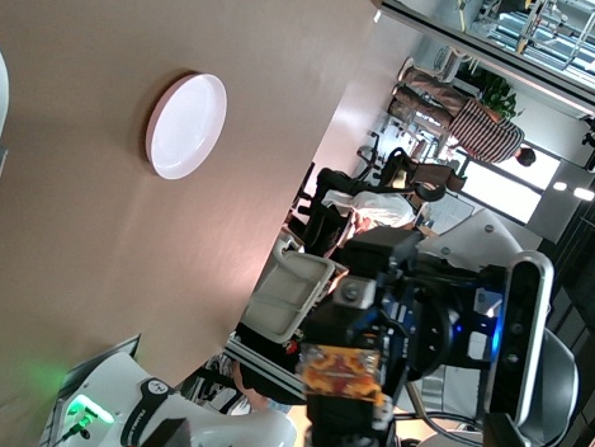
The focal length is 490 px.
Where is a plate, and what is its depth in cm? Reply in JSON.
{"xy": [185, 123], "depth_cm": 81.8}
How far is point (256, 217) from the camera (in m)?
1.36
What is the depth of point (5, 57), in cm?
48.7
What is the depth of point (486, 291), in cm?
32.4
